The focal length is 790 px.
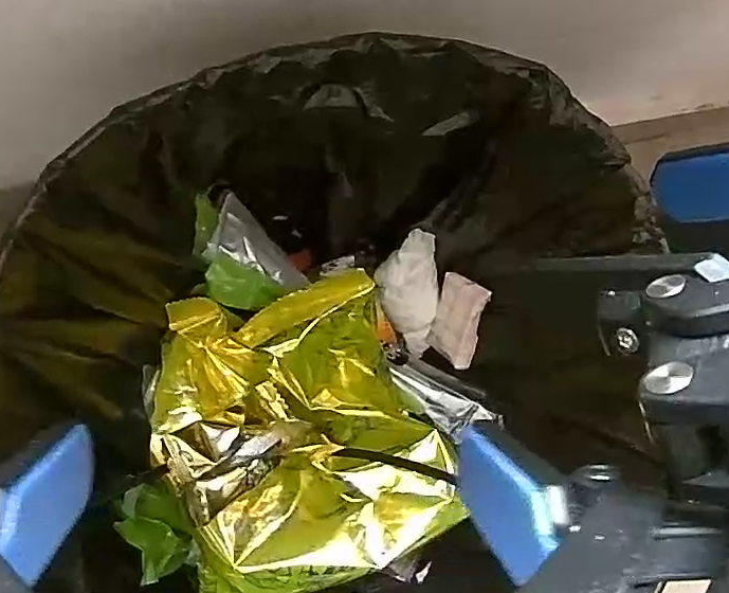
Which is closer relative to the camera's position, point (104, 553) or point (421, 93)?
point (421, 93)

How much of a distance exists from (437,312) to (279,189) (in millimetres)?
112

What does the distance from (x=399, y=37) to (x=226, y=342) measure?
0.484ft

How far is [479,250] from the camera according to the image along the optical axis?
38.6cm

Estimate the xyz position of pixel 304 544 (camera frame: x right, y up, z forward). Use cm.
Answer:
(-2.6, -11.4, 35.0)

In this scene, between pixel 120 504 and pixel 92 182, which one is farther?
pixel 120 504

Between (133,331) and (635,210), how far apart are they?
214 mm

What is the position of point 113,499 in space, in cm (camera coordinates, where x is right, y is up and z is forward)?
(-10.9, -9.1, 33.0)

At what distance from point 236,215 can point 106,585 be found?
0.18 metres

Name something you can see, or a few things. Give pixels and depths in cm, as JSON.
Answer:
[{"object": "crumpled gold foil wrapper", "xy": [286, 425], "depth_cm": 34.4}, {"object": "black bag", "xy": [116, 255], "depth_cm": 28.0}]

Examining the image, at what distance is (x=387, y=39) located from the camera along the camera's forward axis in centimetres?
27.0

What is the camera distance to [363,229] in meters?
0.38

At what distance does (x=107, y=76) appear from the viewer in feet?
1.09

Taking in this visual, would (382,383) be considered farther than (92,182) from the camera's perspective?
Yes

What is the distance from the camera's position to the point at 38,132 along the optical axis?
37.2 centimetres

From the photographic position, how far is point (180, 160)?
0.931ft

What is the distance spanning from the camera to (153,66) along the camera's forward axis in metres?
0.34

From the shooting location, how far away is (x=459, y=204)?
36.7 centimetres
